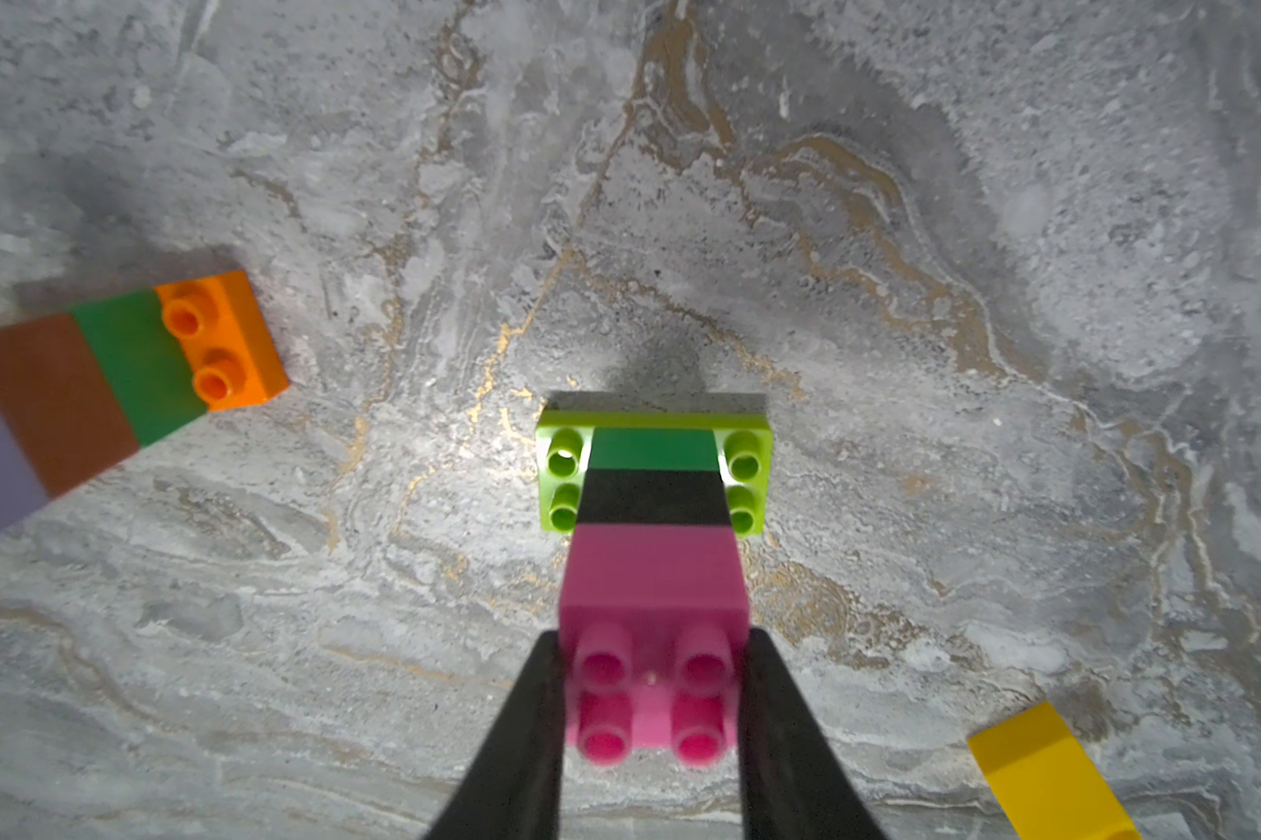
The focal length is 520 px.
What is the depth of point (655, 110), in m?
0.123
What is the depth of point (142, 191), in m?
0.128
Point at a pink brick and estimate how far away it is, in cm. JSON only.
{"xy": [652, 585], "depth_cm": 8.5}
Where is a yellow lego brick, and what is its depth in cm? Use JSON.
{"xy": [1057, 799], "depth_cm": 17.1}
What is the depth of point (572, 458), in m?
0.144
